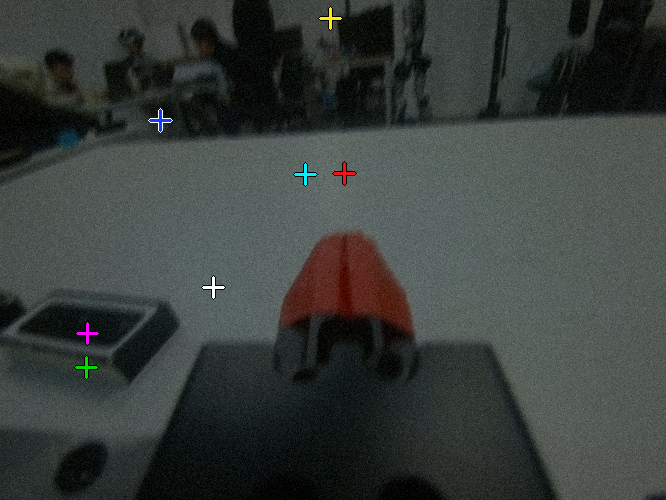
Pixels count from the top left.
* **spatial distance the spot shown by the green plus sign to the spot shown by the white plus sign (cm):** 9.4
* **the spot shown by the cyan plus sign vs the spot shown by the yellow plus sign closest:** spot shown by the cyan plus sign
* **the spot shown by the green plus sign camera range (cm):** 17.5
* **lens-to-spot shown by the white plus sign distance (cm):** 25.0
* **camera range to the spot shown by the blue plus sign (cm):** 341.8
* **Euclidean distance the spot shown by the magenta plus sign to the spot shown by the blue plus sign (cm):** 388.6
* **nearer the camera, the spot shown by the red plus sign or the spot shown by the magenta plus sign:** spot shown by the magenta plus sign
